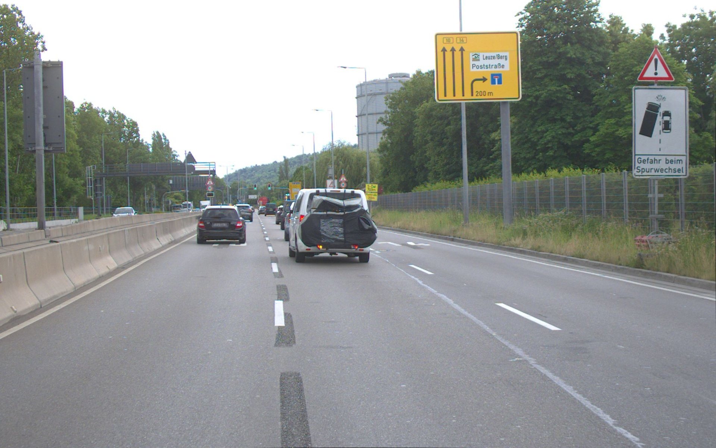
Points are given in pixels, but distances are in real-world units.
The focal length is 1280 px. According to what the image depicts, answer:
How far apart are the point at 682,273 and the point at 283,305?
8.93 meters

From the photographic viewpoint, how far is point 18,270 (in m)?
16.9

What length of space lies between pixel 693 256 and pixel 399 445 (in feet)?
56.4

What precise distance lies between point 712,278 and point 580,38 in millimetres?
54556

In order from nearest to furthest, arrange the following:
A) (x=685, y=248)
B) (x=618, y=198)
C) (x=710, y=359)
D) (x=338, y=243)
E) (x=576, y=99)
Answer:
(x=710, y=359), (x=685, y=248), (x=338, y=243), (x=618, y=198), (x=576, y=99)

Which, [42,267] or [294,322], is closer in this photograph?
[294,322]

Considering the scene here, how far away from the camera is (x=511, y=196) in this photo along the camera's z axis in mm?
55241

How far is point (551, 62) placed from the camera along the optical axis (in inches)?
2884

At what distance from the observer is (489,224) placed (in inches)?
1993

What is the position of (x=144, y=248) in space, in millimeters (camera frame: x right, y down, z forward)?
(-5456, 746, 33030)

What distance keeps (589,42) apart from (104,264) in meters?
53.6

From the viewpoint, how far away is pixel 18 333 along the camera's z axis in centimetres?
1473

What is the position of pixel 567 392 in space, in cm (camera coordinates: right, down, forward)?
(174, 141, 1050)

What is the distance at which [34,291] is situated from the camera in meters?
17.5

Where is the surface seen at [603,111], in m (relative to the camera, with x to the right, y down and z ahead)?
(14.50, -6.24, 74.67)

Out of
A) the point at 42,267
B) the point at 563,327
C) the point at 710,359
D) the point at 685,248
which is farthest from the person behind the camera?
the point at 685,248

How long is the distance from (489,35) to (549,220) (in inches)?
312

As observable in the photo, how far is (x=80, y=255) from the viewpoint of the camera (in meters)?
22.3

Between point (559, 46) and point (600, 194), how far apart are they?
37.0m

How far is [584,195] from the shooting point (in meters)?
40.6

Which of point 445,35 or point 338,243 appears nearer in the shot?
point 338,243

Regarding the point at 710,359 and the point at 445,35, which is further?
the point at 445,35

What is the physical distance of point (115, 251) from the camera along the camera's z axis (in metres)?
27.3
